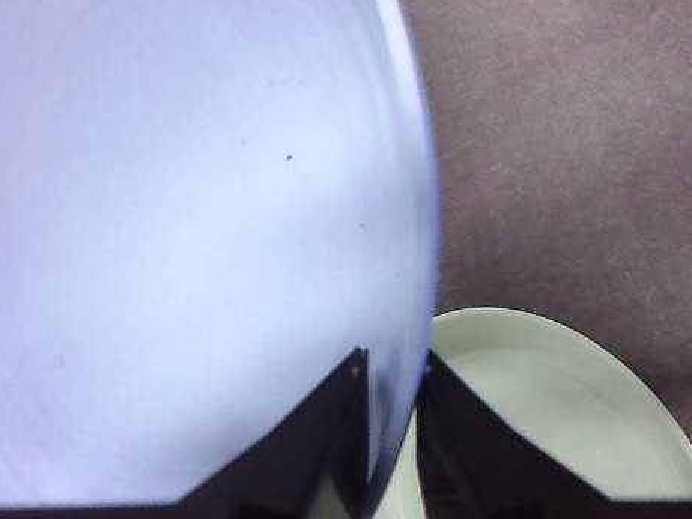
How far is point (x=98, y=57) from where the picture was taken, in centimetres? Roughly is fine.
17 cm
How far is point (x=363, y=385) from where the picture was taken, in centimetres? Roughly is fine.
12 cm
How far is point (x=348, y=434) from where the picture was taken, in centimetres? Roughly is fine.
10 cm
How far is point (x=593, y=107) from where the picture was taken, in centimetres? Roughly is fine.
29 cm
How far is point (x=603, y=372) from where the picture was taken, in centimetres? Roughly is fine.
28 cm
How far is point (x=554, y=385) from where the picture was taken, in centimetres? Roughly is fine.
31 cm
